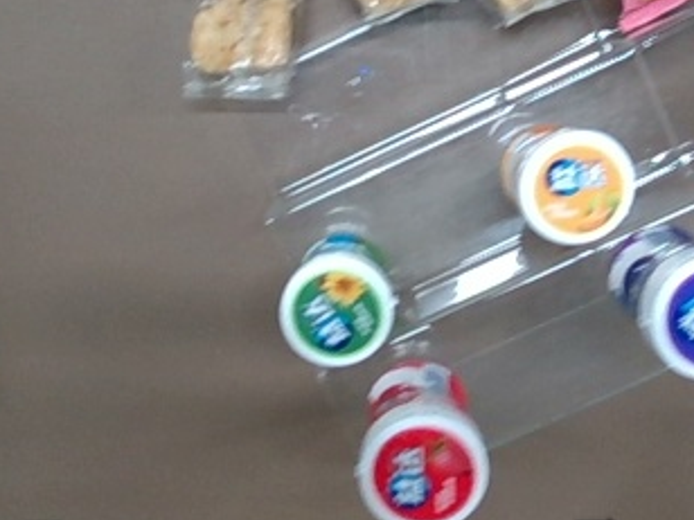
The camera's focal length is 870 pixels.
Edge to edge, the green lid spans 0.060 meters.
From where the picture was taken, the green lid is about 0.425 meters away.
